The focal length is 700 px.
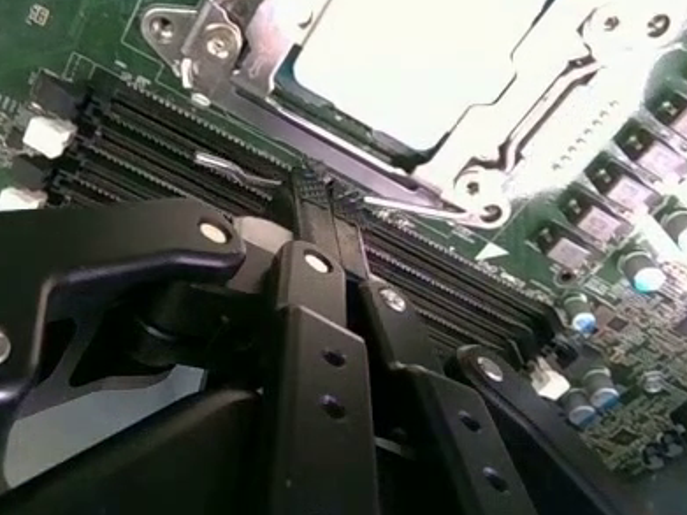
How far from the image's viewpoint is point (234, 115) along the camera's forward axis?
0.165 meters

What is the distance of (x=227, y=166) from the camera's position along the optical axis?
0.170 meters

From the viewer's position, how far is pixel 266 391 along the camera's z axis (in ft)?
0.279

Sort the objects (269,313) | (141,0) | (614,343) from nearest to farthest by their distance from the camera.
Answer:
(269,313)
(141,0)
(614,343)

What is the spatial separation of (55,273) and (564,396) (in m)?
0.181

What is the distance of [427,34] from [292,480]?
0.109 meters

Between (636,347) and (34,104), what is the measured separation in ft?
0.595

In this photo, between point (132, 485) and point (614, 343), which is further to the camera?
point (614, 343)

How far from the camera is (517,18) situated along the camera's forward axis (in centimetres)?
15.1

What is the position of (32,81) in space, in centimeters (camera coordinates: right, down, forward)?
(-7.3, -4.1, 15.6)

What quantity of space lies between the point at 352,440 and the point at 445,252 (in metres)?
0.119

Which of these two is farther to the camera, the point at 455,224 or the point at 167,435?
the point at 455,224

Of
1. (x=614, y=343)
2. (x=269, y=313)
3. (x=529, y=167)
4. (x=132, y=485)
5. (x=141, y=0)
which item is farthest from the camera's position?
(x=614, y=343)

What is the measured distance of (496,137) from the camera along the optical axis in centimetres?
16.8

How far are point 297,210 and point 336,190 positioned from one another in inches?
0.80

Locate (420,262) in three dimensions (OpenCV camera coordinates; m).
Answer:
(0.020, 0.001, 0.191)

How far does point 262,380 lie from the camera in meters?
0.090

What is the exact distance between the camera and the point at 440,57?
0.154 m

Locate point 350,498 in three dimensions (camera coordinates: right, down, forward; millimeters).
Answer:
(1, 24, 70)

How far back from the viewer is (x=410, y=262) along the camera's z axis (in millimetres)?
192

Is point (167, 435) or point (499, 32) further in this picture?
point (499, 32)

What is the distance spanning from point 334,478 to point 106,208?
5.5 cm

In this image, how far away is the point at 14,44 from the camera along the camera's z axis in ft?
0.496
